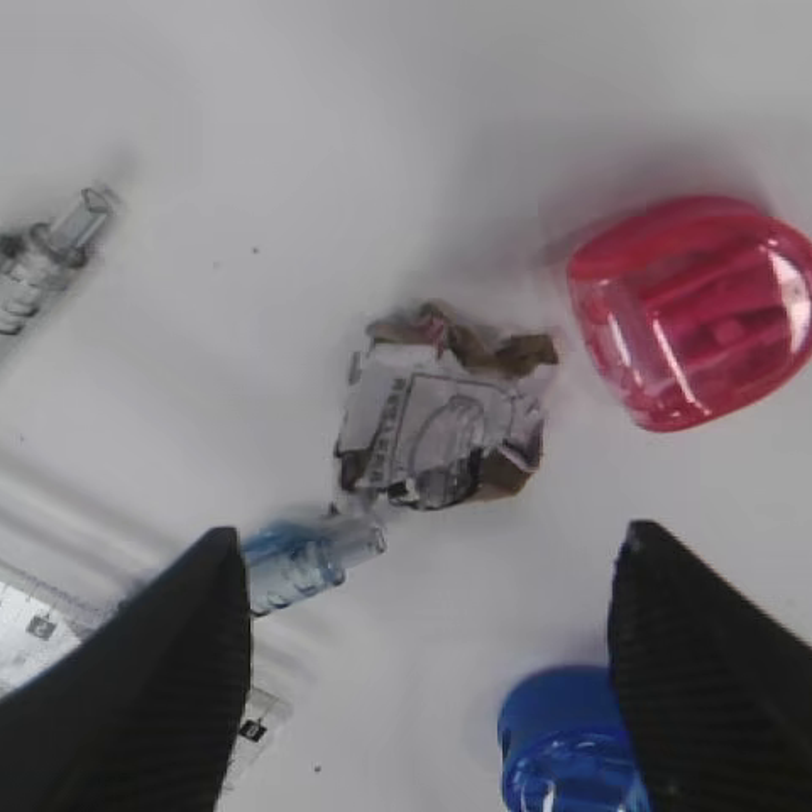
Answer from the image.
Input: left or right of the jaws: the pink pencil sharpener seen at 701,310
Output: Right
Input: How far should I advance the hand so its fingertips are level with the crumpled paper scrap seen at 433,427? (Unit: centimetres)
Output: Approximately 2.4 centimetres
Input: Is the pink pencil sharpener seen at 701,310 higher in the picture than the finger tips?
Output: Yep
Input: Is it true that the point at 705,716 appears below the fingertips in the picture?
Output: Yep
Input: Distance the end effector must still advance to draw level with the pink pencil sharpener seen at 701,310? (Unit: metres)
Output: Approximately 0.034 metres
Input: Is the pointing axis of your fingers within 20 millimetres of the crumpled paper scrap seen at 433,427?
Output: Yep
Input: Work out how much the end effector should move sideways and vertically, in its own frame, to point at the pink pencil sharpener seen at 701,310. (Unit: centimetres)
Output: 4.8 centimetres right, then 2.4 centimetres up
